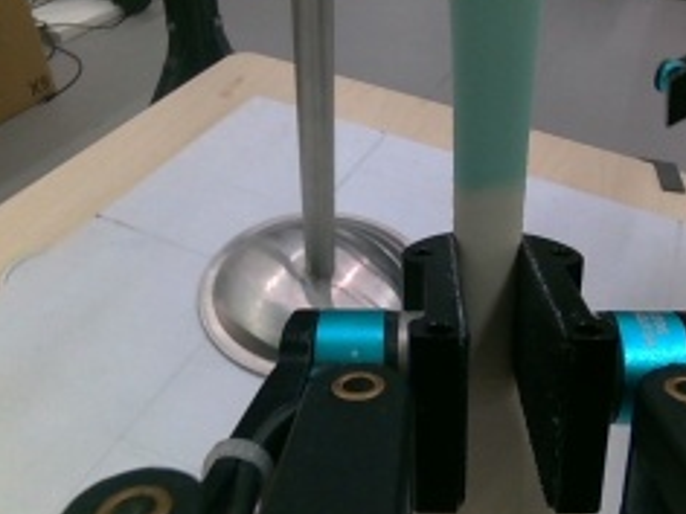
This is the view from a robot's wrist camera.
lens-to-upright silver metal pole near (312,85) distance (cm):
30.5
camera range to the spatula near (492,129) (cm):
8.8
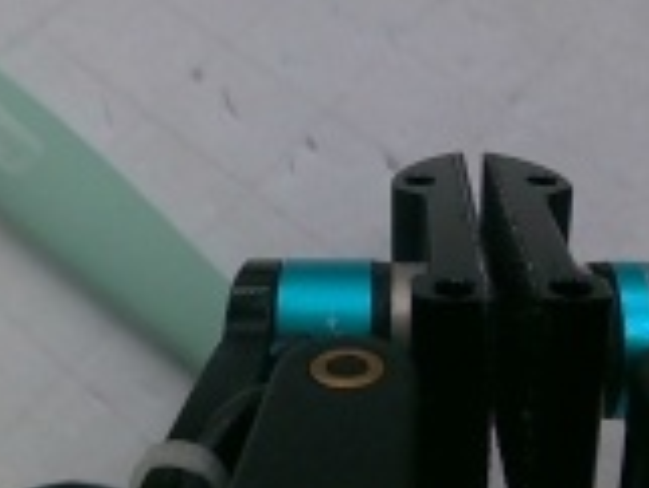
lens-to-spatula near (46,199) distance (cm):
14.6
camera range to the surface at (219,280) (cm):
13.7
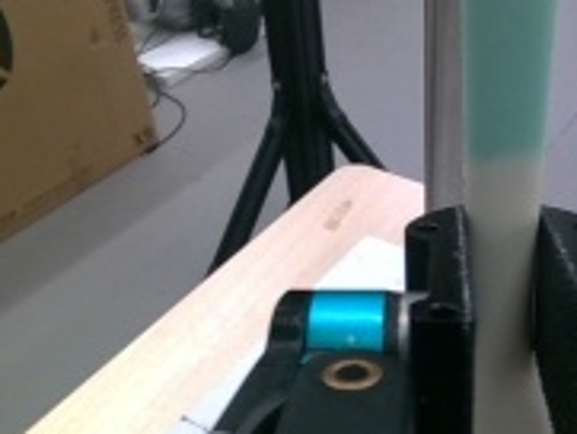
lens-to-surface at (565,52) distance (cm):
218.5
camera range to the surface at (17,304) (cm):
150.7
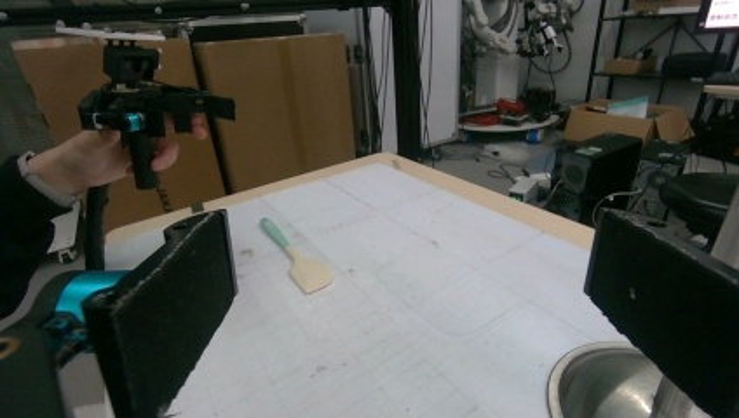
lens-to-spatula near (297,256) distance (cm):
49.7
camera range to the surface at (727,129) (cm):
246.1
